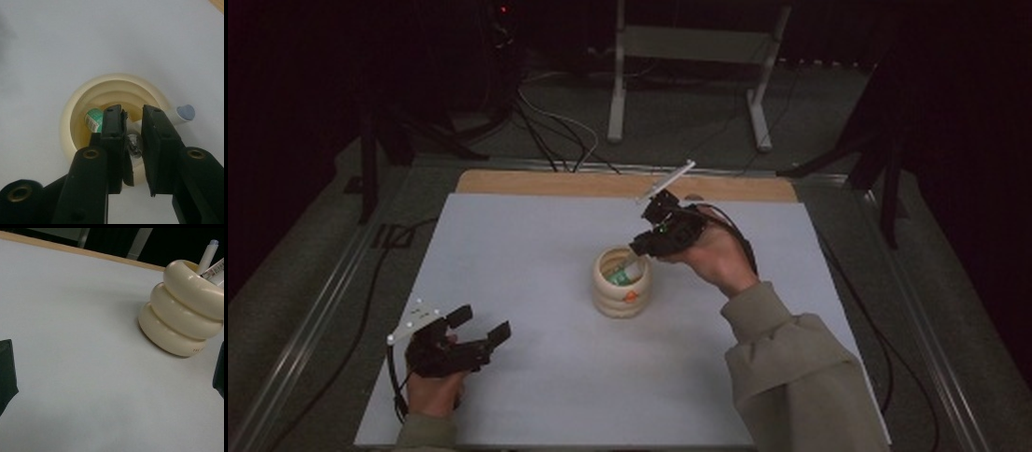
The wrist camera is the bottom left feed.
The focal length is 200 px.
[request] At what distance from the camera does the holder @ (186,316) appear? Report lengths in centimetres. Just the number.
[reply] 24
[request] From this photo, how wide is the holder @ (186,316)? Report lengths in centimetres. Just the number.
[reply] 10
